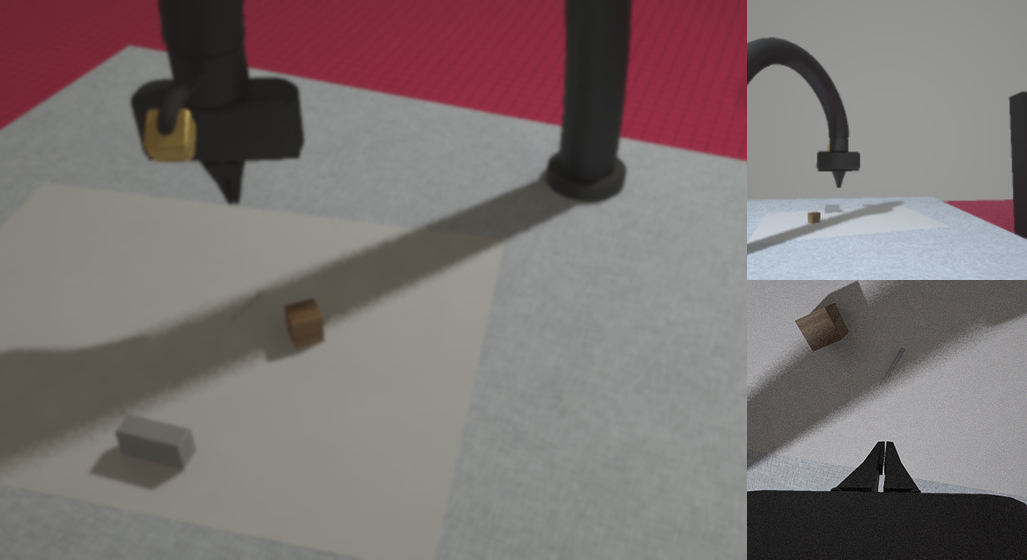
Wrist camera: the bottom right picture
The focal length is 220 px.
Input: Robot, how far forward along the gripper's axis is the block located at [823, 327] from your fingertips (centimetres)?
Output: 7.9 cm.
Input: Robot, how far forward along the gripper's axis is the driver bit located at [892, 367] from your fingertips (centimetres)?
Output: 10.7 cm.
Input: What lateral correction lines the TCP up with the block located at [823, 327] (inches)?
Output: Left 2.2 in.
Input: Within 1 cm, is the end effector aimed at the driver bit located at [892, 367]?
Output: No.
